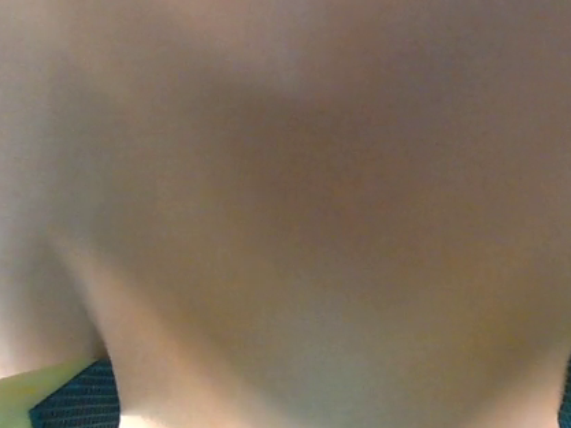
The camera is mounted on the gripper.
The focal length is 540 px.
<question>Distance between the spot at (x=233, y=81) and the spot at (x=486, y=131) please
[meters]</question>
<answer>About 0.036 m, straight-line.</answer>
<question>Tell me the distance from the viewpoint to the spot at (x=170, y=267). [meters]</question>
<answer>It's 0.087 m away.</answer>
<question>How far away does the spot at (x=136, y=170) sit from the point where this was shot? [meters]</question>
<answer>Approximately 0.080 m.</answer>
